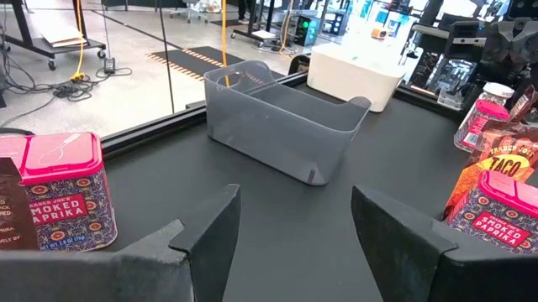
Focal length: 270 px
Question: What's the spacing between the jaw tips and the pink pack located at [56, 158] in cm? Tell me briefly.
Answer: My estimate: 15.8 centimetres.

